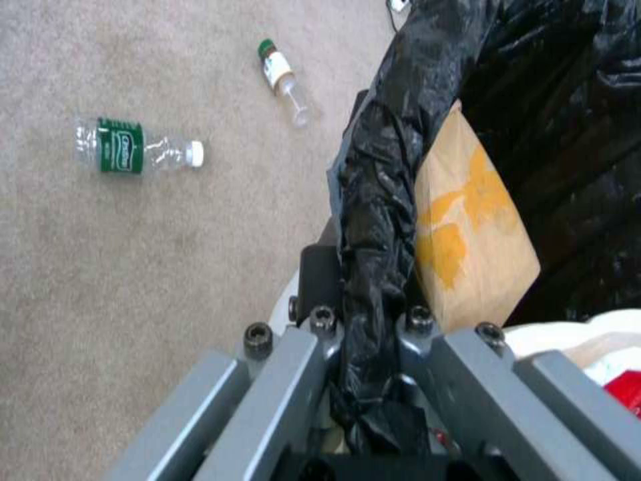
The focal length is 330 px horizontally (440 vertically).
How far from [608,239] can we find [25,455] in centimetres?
51.5

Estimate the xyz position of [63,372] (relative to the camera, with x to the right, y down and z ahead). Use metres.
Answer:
(-0.296, 0.114, 0.370)

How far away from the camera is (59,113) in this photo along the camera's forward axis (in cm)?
48.1

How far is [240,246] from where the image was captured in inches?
21.13

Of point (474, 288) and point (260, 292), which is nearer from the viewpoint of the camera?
point (474, 288)

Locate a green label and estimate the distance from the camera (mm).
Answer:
(137,148), 457 mm

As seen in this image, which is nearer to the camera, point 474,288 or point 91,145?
point 474,288

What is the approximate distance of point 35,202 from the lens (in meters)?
0.42

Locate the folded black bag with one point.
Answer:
(373, 220)

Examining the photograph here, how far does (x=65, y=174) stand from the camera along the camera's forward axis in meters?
0.45

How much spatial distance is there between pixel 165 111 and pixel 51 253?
0.25 metres

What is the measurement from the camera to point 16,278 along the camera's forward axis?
0.38 meters

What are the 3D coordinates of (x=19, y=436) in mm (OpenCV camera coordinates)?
(-313, 152, 334)

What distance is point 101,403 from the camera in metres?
0.38

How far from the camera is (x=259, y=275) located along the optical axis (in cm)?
53.4

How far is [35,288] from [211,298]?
20.5cm

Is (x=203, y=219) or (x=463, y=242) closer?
(x=463, y=242)

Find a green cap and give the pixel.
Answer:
(266, 47)

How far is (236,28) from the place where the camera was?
0.74m

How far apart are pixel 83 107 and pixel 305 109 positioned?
412 mm
